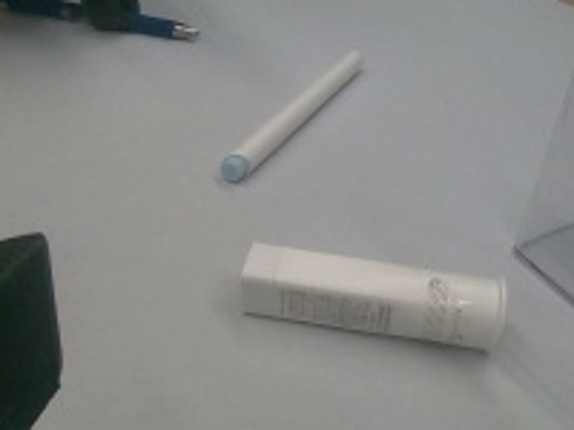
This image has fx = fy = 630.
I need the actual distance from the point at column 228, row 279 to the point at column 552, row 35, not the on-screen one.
350mm
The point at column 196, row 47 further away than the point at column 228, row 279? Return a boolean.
true
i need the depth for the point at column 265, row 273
212mm
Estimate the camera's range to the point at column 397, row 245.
261mm
